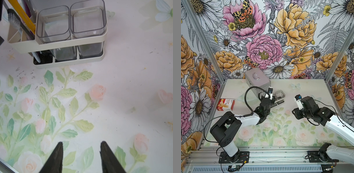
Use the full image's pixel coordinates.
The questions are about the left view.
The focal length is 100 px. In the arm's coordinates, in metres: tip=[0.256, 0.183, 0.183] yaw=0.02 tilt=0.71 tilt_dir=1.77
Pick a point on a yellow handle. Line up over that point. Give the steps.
Yellow handle: at (22, 16)
Where the gripper would land: (92, 126)
Gap right in the image: about -0.128 m
Gap up in the image: about 0.207 m
Image right, in the arm's axes = (cos(yaw), sin(yaw)) = (cos(0.02), sin(0.02)) = (1.000, 0.020)
Image up, in the arm's axes = (-sin(yaw), cos(yaw)) = (-0.020, 1.000)
Move = gap right * image right + gap up * image up = -0.128 * (1.000, 0.020) + 0.207 * (-0.020, 1.000) = (-0.132, 0.204) m
New position = tip + move = (0.256, 0.183) + (-0.132, 0.204) = (0.124, 0.387) m
Distance to move = sqrt((-0.132)^2 + 0.204^2) = 0.243 m
Already lined up (within 0.02 m)? 0.243 >= 0.02, so no
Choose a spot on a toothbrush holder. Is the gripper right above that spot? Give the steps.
Toothbrush holder: at (70, 43)
Where the gripper would land: (92, 126)
Gap right in the image: about -0.041 m
Gap up in the image: about 0.176 m
Image right, in the arm's axes = (cos(yaw), sin(yaw)) = (cos(0.02), sin(0.02)) = (1.000, 0.020)
Image up, in the arm's axes = (-sin(yaw), cos(yaw)) = (-0.020, 1.000)
Move = gap right * image right + gap up * image up = -0.041 * (1.000, 0.020) + 0.176 * (-0.020, 1.000) = (-0.045, 0.175) m
New position = tip + move = (0.256, 0.183) + (-0.045, 0.175) = (0.211, 0.358) m
Distance to move = sqrt((-0.045)^2 + 0.175^2) = 0.181 m
Lined up (within 0.02 m)? 0.181 >= 0.02, so no
